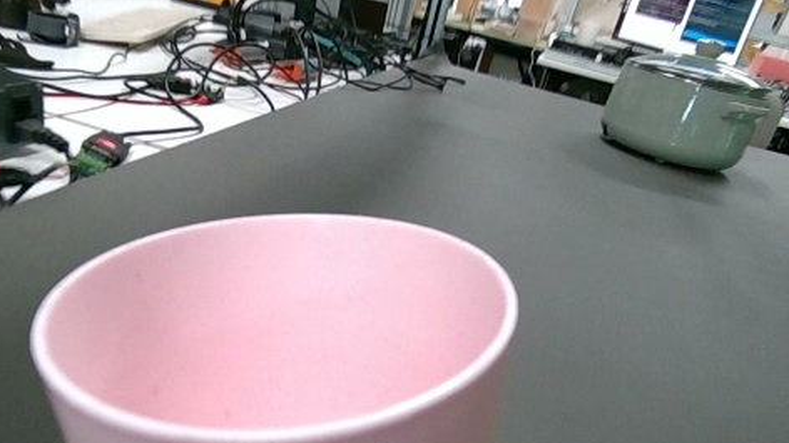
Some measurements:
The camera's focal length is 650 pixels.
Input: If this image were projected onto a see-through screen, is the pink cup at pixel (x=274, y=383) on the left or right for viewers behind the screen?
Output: Right
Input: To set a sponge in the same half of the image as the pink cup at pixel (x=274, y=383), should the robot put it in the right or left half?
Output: Left
